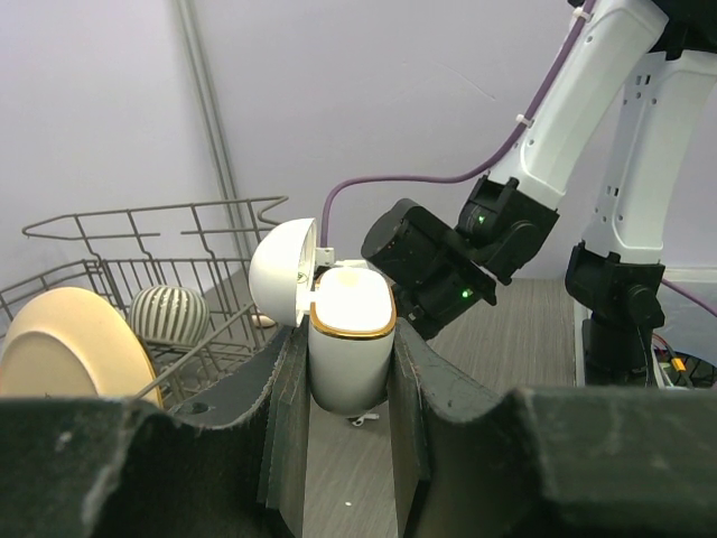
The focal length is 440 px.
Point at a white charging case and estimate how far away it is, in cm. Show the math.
Position in the image: (350, 307)
Edges: (280, 225), (383, 393)
Span in pixels = √((383 - 280)² + (393 - 225)²) = 197 px
Physical span ≈ 5.6 cm
Depth = focal length × physical span / span in pixels = 440 × 5.6 / 197 = 12.5 cm
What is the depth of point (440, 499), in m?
0.062
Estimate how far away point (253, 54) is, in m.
0.863
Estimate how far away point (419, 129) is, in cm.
78.6
